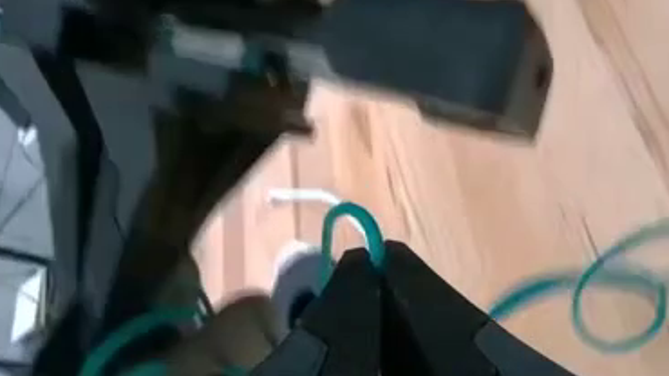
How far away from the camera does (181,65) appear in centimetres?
12.4

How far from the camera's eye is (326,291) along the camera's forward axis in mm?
83

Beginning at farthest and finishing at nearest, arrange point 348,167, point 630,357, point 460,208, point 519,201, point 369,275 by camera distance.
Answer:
point 348,167
point 460,208
point 519,201
point 630,357
point 369,275

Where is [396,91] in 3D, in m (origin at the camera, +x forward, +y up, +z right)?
(0.088, 0.015, 0.009)

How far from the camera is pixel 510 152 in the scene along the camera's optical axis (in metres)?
0.288

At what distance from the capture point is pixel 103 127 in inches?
5.02

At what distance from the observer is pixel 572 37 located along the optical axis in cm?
28.1

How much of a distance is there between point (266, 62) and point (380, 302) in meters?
0.063

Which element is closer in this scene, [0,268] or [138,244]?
[138,244]

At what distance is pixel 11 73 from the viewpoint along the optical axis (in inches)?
5.21

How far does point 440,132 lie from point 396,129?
0.113 ft

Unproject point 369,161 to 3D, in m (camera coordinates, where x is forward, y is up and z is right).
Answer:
(0.364, 0.016, 0.022)

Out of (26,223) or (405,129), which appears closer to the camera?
(405,129)

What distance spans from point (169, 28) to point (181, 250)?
0.186ft

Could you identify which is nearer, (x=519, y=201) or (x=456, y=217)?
(x=519, y=201)

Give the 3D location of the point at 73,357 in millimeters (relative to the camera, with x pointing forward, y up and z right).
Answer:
(145, -42, -65)

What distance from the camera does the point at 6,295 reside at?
3153mm

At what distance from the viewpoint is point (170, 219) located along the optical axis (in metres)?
0.143

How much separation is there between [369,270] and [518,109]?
0.033m

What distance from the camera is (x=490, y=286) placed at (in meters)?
0.274

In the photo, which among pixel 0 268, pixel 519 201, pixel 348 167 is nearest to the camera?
pixel 519 201

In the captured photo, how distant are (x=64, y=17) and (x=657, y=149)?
220mm
